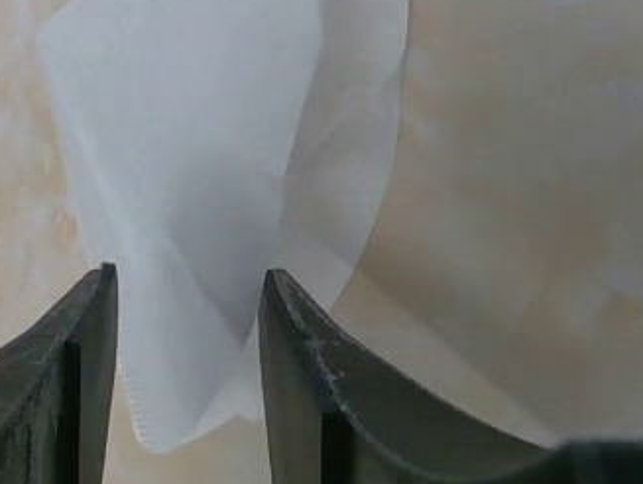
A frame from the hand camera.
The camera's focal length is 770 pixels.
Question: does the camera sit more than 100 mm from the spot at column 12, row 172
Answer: yes

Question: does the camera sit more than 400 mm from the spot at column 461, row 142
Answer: no

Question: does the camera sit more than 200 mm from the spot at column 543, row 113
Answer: no

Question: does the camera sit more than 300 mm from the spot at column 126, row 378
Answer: no

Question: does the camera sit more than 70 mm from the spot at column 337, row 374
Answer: yes

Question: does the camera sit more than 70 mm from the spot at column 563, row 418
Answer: yes

